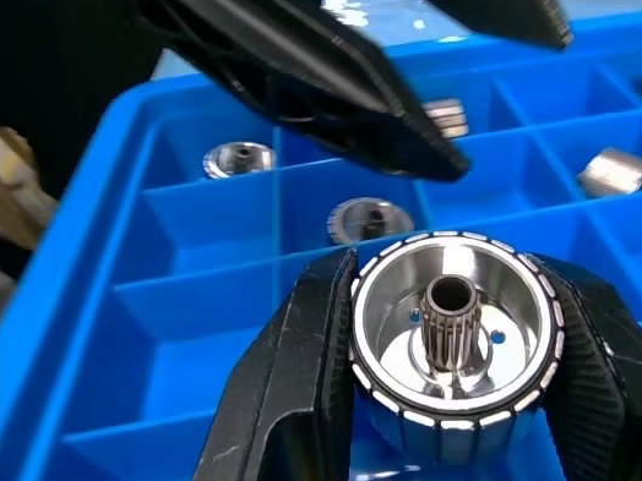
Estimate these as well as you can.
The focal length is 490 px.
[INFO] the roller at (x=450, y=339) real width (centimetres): 3
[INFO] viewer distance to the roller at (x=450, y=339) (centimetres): 8
